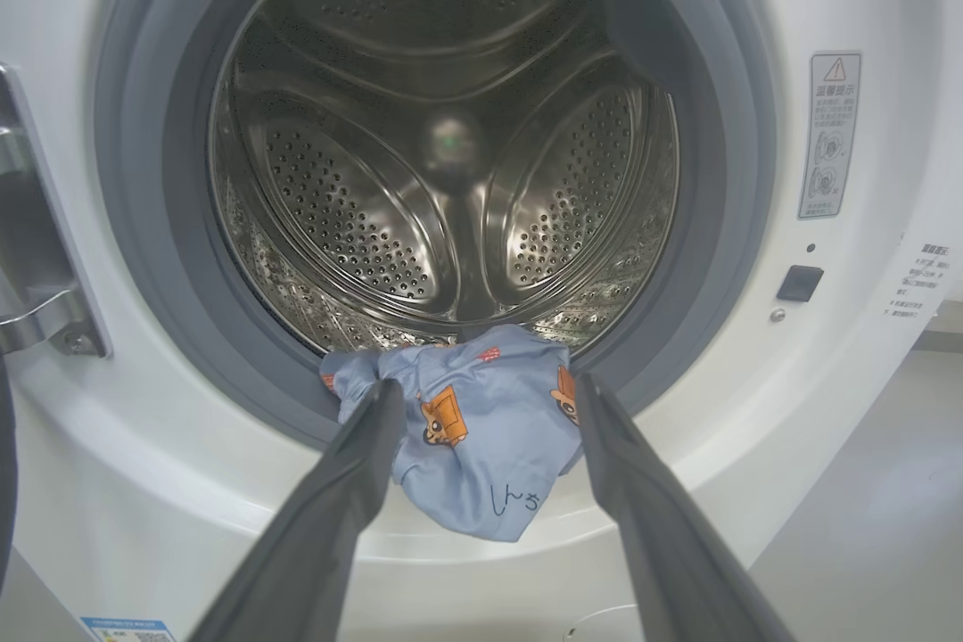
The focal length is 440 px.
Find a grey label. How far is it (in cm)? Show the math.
Position in the image: (829, 135)
Edges: (822, 218), (837, 52)
Size in the image = √((837 − 822)² + (218 − 52)²) = 167 px
Physical size ≈ 8.3 cm
Depth = focal length × physical size ÷ size in the image = 440 × 8.3 ÷ 167 = 21.9 cm
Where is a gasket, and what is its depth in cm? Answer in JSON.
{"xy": [714, 223], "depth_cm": 24.2}
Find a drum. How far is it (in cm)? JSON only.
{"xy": [447, 177], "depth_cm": 54.6}
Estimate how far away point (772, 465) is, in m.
0.316
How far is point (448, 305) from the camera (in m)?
0.643
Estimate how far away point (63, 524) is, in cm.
26.8
